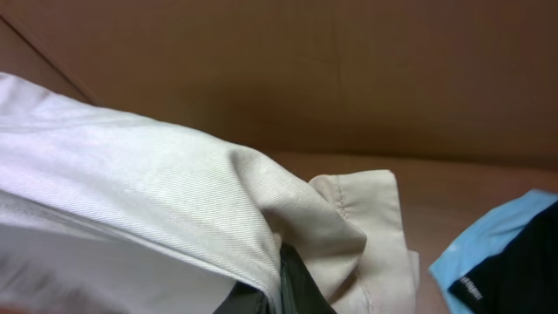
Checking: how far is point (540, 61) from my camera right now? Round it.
44 centimeters
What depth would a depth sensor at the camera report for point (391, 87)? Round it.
56 centimeters
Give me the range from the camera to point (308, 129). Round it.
73 centimeters
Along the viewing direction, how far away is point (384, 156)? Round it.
73 centimeters
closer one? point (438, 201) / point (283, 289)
point (283, 289)
